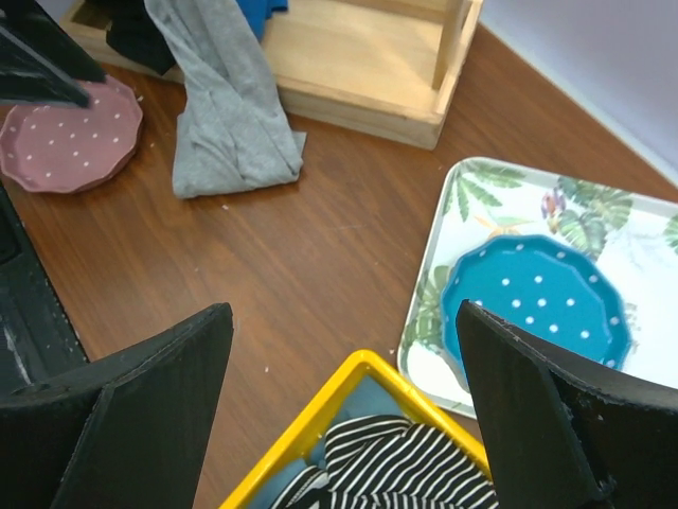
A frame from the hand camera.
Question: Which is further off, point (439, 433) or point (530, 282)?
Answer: point (530, 282)

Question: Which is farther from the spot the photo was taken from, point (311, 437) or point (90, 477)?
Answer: point (311, 437)

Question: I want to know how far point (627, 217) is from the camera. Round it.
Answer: 50 centimeters

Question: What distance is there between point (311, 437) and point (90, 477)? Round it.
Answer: 37 centimeters

